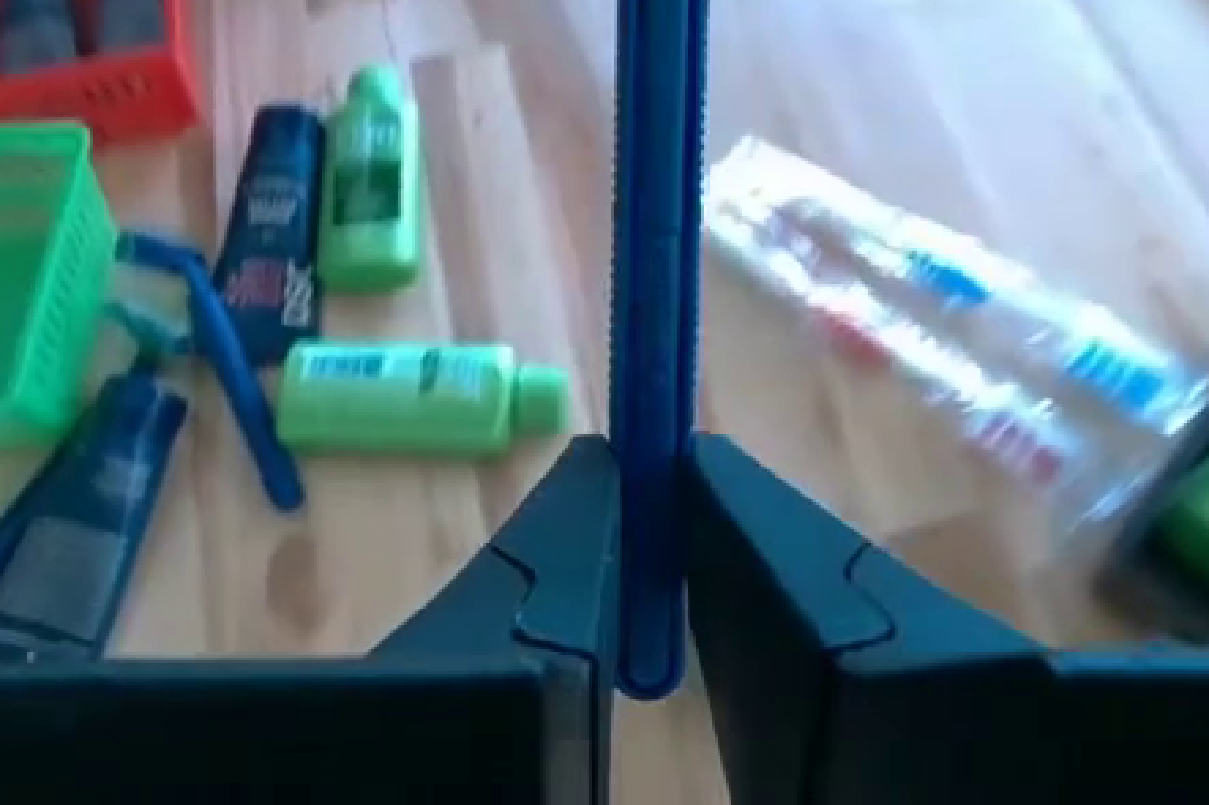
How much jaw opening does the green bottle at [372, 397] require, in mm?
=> 36mm.
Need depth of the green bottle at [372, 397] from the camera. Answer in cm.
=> 29.7cm.
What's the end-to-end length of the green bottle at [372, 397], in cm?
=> 9.7cm.
